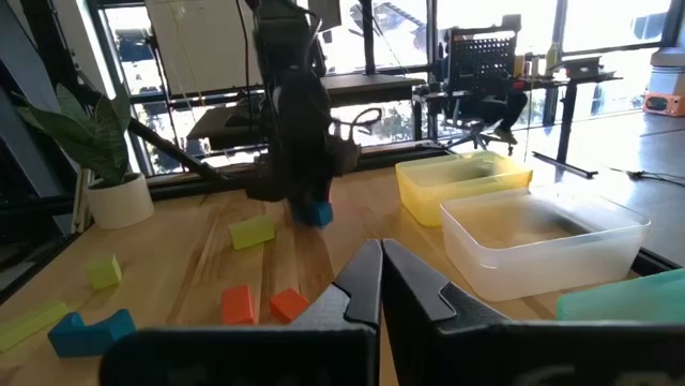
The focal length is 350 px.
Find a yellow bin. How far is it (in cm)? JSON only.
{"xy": [441, 175], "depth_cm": 60.2}
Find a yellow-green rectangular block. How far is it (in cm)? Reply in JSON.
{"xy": [103, 268], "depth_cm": 43.4}
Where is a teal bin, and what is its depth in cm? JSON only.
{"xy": [645, 299], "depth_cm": 27.1}
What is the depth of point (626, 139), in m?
3.394
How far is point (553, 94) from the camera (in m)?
3.522
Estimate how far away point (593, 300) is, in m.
0.262
